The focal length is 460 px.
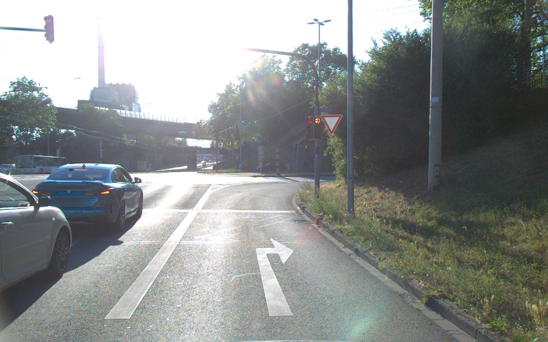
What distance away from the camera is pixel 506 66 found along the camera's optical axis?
15.6 m

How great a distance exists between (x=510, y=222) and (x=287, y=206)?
899cm

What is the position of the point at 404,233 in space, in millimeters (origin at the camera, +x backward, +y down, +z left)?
(-9204, 1180, -2591)

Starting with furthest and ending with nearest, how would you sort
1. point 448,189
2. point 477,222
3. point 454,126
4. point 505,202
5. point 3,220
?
point 454,126 > point 448,189 > point 505,202 > point 477,222 > point 3,220

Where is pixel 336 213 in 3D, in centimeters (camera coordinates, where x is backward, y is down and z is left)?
(-1186, 103, -159)

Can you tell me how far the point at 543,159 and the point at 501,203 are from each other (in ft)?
11.1

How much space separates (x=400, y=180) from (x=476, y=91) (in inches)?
161

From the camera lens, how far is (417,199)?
1277cm

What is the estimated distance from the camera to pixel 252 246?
28.2 feet

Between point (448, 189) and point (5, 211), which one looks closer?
point (5, 211)

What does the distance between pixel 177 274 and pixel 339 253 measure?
282cm

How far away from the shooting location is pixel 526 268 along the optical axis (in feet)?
20.1

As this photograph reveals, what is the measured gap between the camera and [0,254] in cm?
452

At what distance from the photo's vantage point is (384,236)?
8214mm

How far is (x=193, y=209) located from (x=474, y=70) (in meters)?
10.5

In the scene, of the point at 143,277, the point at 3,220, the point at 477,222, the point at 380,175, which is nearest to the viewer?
the point at 3,220

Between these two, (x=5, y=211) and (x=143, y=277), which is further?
(x=143, y=277)

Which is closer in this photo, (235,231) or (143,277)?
(143,277)

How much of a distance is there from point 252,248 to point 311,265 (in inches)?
63.5

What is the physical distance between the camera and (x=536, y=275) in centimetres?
598

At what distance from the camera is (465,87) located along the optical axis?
16963 millimetres

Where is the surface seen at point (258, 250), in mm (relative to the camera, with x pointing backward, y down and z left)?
(-8275, 1354, 274)

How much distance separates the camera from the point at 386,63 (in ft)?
62.1
